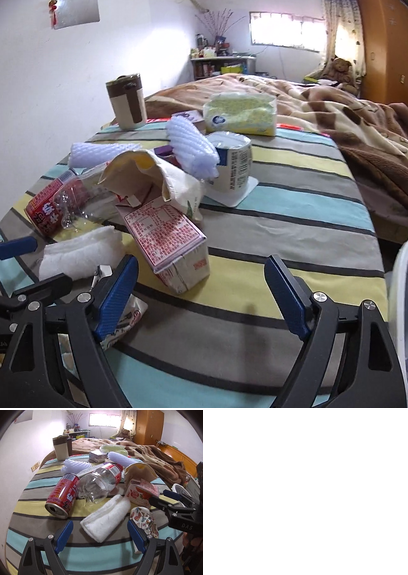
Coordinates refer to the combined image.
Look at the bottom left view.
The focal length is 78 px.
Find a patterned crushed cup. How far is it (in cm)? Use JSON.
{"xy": [143, 519], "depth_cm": 11.4}
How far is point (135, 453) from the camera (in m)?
0.581
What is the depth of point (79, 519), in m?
0.140
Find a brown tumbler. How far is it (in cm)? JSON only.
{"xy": [60, 447], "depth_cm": 26.5}
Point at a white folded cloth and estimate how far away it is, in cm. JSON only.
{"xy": [106, 518], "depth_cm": 12.2}
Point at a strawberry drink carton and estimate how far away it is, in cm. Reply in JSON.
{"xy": [139, 492], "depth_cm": 14.4}
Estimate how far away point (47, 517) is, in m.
0.133
